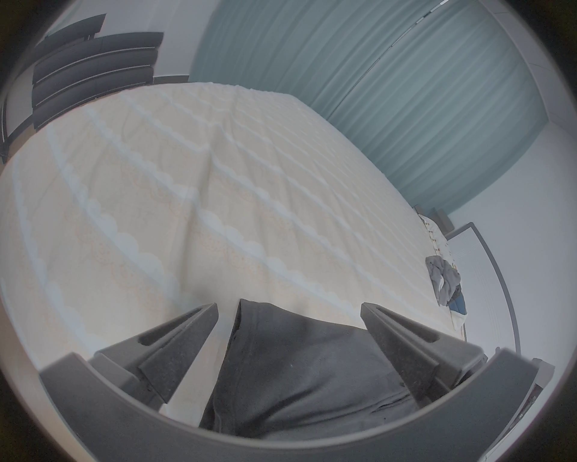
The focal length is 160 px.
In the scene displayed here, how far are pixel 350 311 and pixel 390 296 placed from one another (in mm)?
141

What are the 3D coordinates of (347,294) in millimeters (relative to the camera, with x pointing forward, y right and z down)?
(202, 84, 88)

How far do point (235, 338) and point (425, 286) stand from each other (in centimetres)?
63.5

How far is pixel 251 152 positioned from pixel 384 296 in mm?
356

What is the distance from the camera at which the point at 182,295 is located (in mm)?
103

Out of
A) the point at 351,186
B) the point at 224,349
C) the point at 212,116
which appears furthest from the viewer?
the point at 351,186

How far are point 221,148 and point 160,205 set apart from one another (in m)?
0.136

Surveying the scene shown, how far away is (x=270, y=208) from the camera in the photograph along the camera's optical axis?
204 mm

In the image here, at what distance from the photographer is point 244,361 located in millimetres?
99

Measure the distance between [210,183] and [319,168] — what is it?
0.891 ft

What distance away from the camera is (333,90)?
100.4cm

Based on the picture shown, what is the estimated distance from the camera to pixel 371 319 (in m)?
0.077

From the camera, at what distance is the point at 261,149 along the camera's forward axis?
270 millimetres

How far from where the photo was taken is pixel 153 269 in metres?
0.098

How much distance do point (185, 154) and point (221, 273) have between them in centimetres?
16.6

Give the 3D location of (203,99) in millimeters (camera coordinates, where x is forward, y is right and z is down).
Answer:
(270, -199, -311)

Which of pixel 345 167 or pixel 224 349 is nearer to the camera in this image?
pixel 224 349

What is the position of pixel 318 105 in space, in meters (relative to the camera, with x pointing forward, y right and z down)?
(1.126, 0.274, -1.110)

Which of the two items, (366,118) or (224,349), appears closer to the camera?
(224,349)

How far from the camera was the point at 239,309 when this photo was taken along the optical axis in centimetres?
12.3

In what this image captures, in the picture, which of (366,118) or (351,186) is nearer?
(351,186)

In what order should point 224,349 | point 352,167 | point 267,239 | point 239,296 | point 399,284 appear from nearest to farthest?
1. point 224,349
2. point 239,296
3. point 267,239
4. point 399,284
5. point 352,167

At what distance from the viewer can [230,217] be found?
0.538 feet
